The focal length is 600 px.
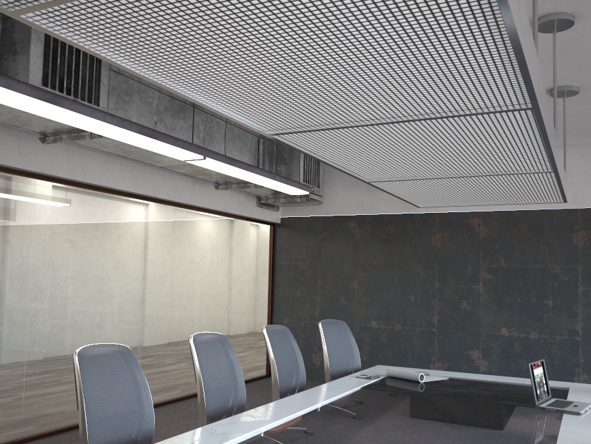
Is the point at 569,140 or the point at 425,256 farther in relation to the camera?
the point at 425,256

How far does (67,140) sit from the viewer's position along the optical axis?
4919 millimetres

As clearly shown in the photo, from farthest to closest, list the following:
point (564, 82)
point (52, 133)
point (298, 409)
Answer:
point (564, 82)
point (52, 133)
point (298, 409)

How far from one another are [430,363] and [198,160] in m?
5.15

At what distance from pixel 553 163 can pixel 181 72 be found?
2565 millimetres

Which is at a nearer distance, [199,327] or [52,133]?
[52,133]

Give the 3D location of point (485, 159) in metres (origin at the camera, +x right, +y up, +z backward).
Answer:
(1.20, 0.40, -3.88)

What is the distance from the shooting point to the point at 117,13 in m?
1.85

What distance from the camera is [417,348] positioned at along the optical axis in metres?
8.56

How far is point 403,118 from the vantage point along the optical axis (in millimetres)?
2937

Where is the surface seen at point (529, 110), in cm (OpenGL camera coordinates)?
(107, 51, -281)

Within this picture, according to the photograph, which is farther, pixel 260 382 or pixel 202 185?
pixel 260 382

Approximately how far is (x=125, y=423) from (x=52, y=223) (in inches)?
129

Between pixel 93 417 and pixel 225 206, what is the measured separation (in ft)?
18.4

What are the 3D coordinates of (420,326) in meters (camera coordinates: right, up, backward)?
(1.77, -1.47, -8.57)

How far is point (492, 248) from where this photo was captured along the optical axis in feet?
27.1

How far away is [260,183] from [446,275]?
3769mm

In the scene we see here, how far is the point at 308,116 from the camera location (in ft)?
9.71

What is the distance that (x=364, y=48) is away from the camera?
6.90 ft

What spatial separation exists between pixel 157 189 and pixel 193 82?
461 cm

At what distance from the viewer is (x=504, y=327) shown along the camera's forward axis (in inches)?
319

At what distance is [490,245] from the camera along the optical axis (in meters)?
8.28

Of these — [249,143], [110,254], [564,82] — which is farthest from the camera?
[249,143]
